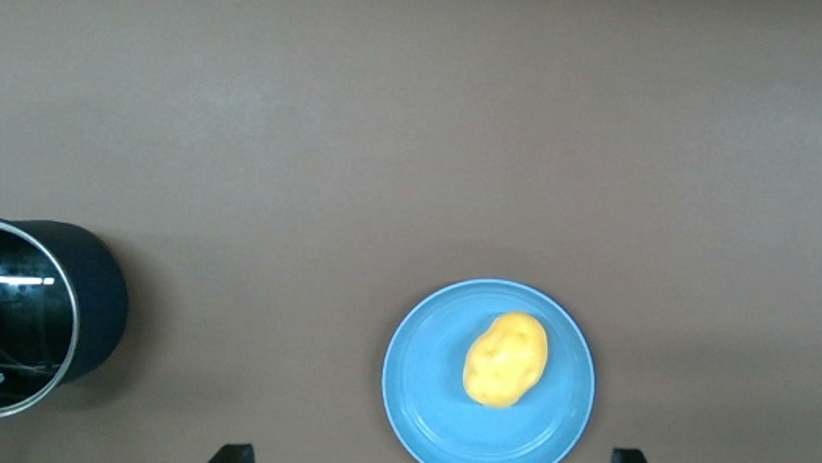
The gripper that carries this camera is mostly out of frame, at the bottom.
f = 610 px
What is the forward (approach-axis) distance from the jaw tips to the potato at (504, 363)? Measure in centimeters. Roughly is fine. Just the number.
37

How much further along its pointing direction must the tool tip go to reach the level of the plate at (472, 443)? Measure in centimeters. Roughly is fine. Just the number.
41

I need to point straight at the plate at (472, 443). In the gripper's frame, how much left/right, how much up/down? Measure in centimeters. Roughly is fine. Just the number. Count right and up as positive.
(1, -19)

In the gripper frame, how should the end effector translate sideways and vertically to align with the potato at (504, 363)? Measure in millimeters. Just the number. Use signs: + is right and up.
(37, -92)

